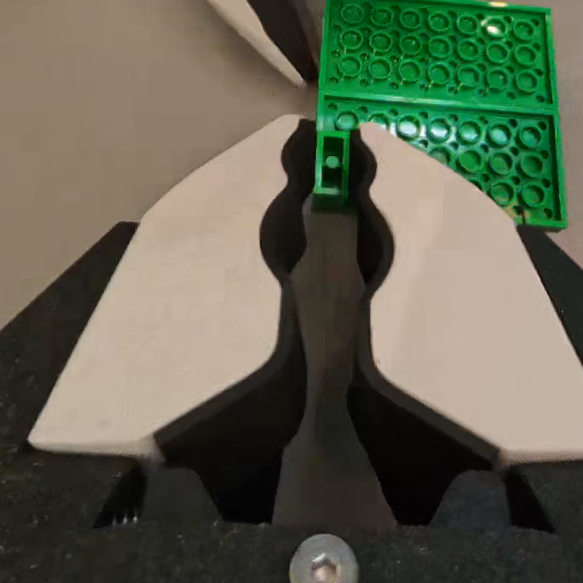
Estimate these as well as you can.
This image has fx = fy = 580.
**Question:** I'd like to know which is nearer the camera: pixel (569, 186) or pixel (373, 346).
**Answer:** pixel (373, 346)

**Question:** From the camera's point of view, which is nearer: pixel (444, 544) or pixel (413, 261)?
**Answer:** pixel (444, 544)

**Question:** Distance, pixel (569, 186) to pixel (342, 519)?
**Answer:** 11 centimetres

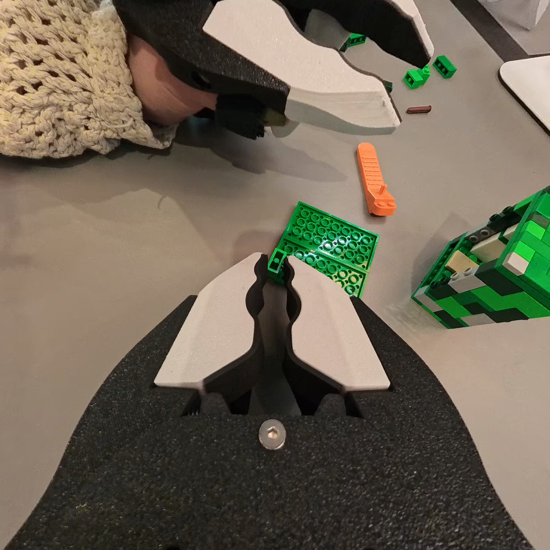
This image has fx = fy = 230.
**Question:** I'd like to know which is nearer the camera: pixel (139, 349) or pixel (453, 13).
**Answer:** pixel (139, 349)

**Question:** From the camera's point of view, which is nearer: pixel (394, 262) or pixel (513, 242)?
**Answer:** pixel (513, 242)

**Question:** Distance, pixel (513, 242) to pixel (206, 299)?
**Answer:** 14 centimetres

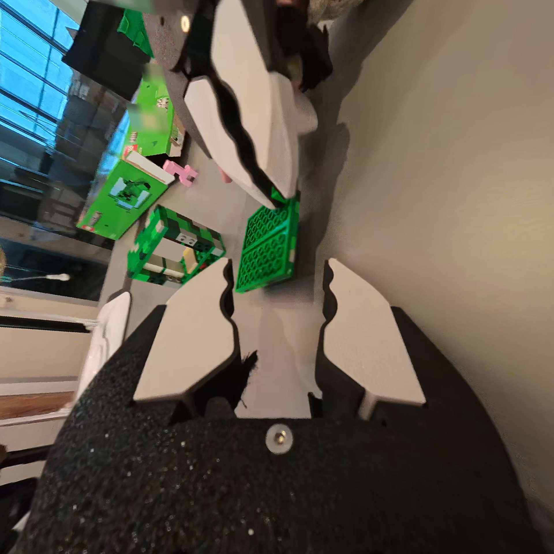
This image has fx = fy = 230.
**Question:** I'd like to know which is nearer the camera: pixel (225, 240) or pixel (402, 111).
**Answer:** pixel (402, 111)

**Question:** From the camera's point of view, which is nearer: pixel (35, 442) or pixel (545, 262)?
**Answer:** pixel (545, 262)

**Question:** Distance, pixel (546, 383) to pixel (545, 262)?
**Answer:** 4 centimetres

